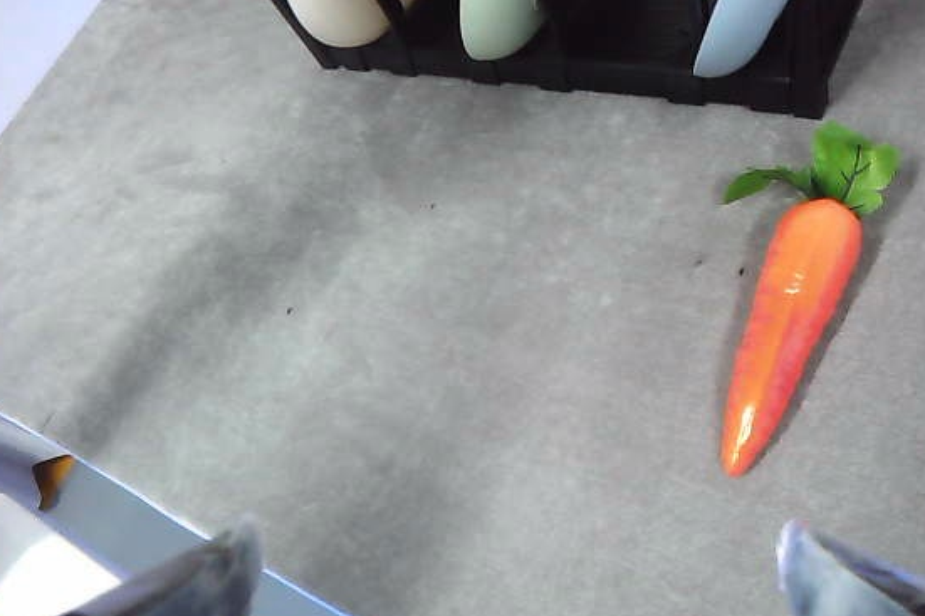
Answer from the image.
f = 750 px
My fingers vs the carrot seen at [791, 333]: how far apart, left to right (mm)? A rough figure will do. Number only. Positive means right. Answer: 125
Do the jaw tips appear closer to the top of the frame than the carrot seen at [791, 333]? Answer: no
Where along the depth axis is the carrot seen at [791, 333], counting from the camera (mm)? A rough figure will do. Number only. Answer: 358
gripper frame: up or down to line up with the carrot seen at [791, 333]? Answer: down
